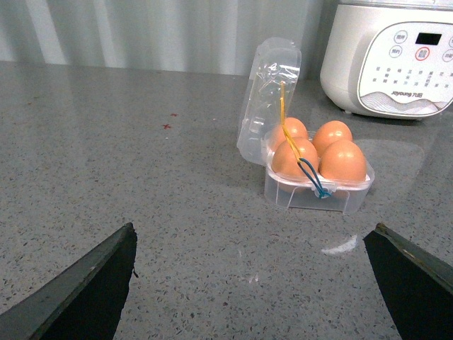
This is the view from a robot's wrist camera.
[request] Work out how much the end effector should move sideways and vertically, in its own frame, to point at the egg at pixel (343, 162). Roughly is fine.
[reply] Shift 9 centimeters to the right and 5 centimeters down.
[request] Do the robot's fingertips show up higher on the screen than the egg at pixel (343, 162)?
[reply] No.
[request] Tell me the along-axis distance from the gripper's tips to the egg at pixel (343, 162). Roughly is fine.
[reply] Estimated 14 centimeters.
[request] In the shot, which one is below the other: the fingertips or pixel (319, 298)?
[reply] In the shot, pixel (319, 298) is below the fingertips.
